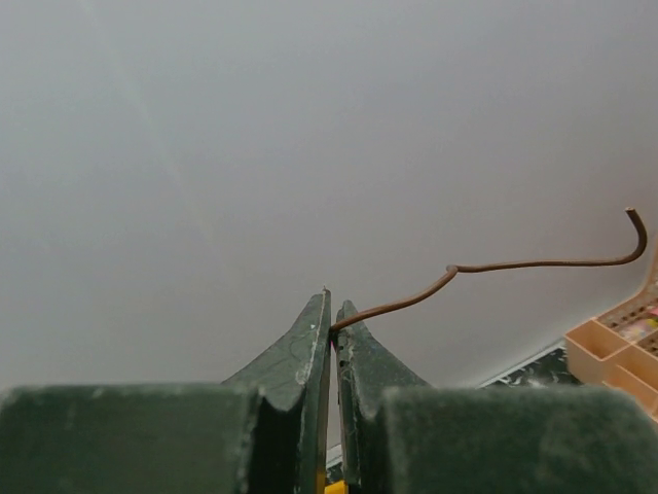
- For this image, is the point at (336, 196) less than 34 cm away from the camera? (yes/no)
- no
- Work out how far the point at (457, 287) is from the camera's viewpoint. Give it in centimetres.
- about 77.6 cm
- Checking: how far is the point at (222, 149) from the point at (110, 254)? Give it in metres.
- about 0.211 m
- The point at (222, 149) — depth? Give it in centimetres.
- about 60.3 cm
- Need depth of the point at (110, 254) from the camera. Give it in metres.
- about 0.614 m
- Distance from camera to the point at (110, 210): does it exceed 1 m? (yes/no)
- no
